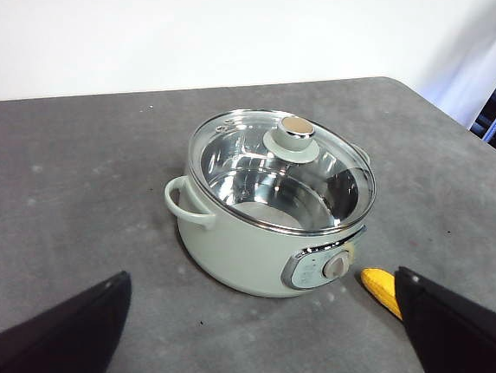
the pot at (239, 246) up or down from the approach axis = down
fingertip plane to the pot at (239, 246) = 27.1 centimeters
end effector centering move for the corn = right 15.5 centimeters; down 21.9 centimeters
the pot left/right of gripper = left
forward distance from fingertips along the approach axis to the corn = 33.9 centimeters
